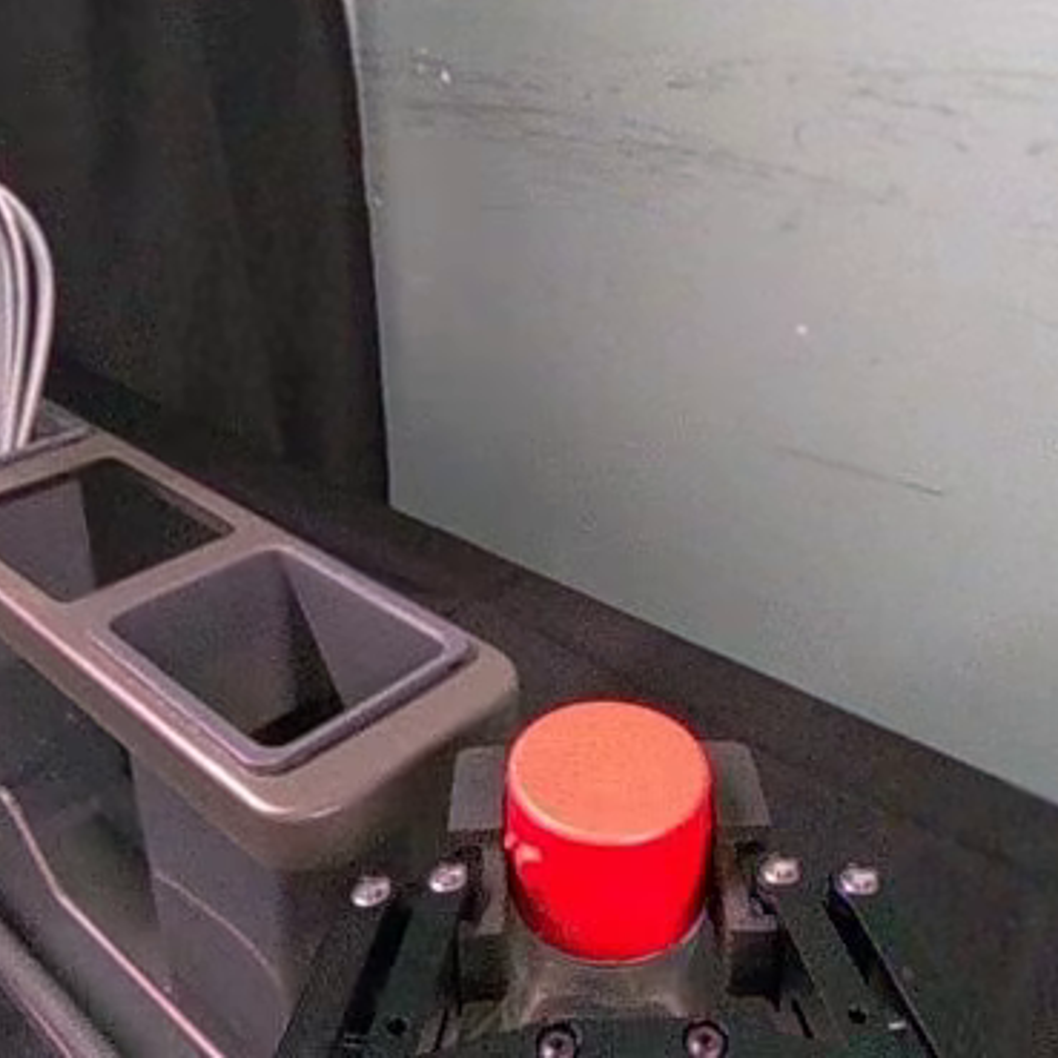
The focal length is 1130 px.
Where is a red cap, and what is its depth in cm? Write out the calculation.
Location: (603, 832)
Edges: (609, 701), (609, 964)
Span in the image = 964 − 701 = 263 px
Physical span ≈ 3.2 cm
Distance from the camera = focal length × physical span ÷ span in the image = 1130 × 3.2 ÷ 263 = 13.7 cm
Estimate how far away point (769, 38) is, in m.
0.714
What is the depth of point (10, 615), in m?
0.239
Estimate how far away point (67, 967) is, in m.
0.333
